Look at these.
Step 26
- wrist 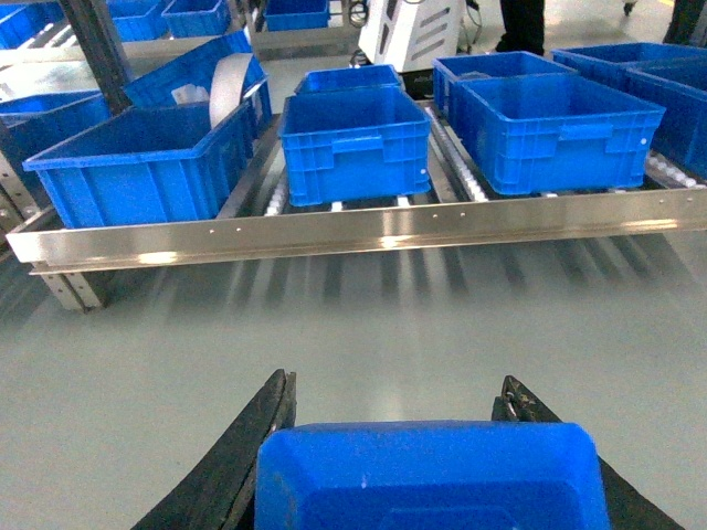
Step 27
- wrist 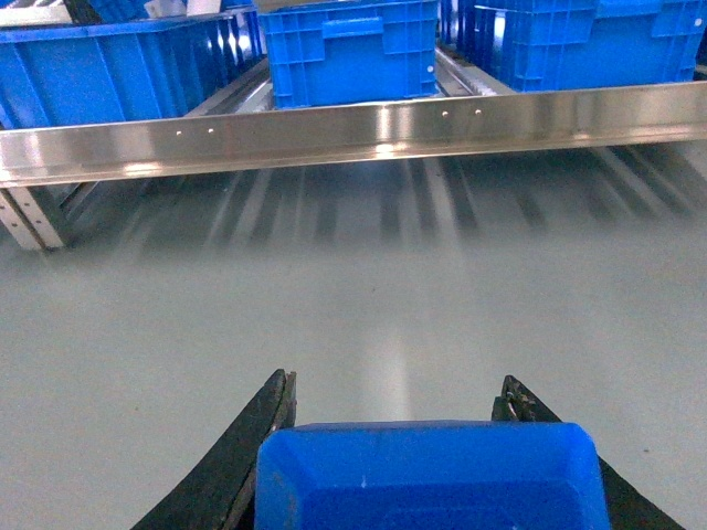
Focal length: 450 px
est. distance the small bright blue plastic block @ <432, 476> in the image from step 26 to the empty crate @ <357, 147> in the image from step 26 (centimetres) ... 92.0
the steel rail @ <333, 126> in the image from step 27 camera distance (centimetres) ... 78.9
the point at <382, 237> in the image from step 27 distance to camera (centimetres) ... 112.3
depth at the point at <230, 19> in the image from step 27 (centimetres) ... 115.4
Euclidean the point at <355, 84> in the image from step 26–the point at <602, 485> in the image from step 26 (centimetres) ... 179.3
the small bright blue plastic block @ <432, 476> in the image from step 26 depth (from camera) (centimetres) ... 5.9
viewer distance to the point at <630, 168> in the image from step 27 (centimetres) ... 128.7
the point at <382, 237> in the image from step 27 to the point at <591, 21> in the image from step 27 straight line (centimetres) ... 60.5
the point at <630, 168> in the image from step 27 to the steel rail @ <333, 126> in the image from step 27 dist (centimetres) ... 97.0
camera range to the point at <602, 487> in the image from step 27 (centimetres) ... 6.1
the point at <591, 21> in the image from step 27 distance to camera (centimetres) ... 75.0
